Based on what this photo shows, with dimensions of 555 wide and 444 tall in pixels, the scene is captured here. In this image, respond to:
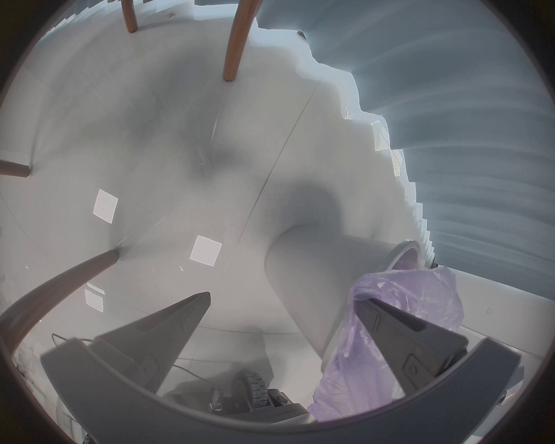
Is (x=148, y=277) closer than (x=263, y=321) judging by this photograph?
Yes

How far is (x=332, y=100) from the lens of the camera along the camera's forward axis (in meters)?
0.35

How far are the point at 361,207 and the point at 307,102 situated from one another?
0.35m

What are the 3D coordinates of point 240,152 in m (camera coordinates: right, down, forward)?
(-0.076, -0.141, 0.278)

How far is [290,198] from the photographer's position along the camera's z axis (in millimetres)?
339

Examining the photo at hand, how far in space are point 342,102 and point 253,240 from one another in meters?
0.49

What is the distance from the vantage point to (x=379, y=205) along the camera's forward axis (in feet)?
1.62

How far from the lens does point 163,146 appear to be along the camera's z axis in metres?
0.21

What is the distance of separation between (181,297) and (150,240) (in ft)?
0.45

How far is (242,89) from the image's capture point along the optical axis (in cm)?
25.1

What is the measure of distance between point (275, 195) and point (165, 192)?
22.2 cm

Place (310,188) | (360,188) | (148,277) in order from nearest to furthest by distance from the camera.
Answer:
(148,277)
(310,188)
(360,188)

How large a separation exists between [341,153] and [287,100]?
0.20 meters

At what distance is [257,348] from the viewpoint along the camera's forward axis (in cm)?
37.0

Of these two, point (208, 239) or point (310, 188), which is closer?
point (208, 239)

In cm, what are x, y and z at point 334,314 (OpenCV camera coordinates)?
(5.9, 9.6, 13.6)

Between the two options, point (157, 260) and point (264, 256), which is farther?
point (264, 256)

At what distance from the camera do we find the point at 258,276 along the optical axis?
338 mm

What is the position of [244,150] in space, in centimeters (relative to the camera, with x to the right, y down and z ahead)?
(-6.6, -14.6, 28.1)

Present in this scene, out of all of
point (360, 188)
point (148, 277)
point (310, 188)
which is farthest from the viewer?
point (360, 188)

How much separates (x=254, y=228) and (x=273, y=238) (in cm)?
5.0

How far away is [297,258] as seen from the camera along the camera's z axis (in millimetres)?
237

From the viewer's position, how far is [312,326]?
0.509ft
